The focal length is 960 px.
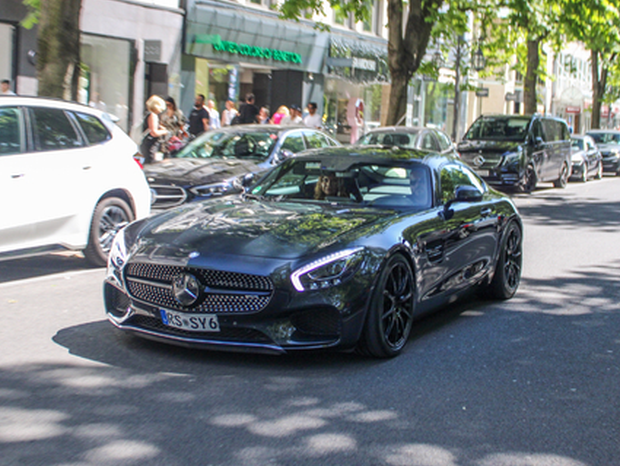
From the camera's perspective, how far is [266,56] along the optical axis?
2900cm

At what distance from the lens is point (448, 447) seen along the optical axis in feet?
14.9

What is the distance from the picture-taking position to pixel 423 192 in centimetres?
716

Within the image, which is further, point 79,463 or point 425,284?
point 425,284

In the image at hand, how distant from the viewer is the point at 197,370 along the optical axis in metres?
5.71

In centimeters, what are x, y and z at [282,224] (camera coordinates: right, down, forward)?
(-18, -6, 626)

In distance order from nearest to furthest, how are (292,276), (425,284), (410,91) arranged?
(292,276)
(425,284)
(410,91)

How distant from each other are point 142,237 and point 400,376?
6.20 feet

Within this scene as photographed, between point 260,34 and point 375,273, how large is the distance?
77.0 feet

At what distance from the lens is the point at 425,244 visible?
21.8ft

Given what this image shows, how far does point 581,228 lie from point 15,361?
1117cm

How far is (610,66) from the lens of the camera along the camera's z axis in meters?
46.8

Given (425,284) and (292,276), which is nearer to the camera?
(292,276)

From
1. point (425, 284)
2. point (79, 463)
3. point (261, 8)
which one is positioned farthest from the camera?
point (261, 8)

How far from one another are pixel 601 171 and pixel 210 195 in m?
24.5

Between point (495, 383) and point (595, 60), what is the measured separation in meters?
43.1

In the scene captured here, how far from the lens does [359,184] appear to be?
23.7 ft

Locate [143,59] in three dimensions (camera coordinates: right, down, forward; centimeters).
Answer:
(-423, -442, 2452)

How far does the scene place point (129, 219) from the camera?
1003 cm

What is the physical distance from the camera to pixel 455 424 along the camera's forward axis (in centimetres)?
491

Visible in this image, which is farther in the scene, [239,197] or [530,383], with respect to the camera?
[239,197]

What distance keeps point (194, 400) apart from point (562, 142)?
72.0ft

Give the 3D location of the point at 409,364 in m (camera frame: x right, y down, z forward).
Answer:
(0.63, 0.84, 6.10)
